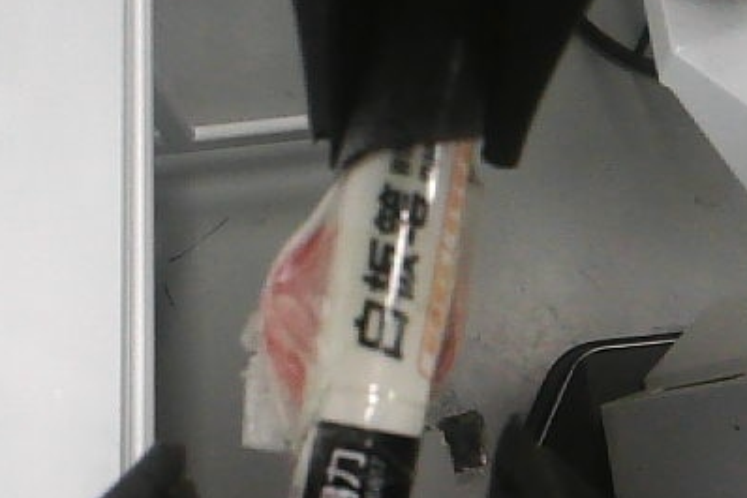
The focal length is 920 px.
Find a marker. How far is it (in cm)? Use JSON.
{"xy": [393, 273], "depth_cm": 11.7}
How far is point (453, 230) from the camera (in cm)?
12.1
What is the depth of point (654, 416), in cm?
78.3
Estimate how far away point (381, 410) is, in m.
0.11
